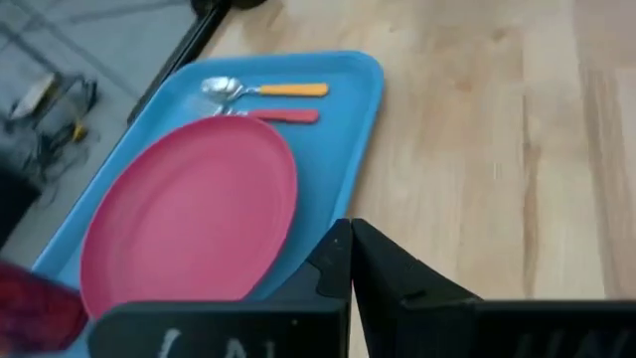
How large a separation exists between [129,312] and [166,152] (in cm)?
41.1

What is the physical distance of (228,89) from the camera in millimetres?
461

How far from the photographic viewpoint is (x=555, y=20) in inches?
13.84

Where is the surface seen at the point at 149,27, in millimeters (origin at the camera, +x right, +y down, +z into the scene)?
(-1589, -1439, 2961)

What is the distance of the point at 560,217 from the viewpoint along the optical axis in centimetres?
24.7

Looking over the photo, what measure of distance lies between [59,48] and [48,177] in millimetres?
2080

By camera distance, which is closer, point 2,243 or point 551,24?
point 551,24

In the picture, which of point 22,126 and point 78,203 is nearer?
point 78,203

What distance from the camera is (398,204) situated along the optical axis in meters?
0.30

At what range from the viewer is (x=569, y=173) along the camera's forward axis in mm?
262

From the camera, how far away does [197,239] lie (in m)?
0.34

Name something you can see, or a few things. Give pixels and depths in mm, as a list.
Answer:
- plate (189, 215): 364 mm

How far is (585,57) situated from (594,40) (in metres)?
0.03

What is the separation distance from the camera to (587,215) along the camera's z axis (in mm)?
242

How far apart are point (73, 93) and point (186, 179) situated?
9.996 ft

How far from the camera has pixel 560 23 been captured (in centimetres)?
34.7

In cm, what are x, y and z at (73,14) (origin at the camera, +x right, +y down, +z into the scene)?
(-293.3, -198.9, 377.2)

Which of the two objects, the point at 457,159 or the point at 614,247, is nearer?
the point at 614,247
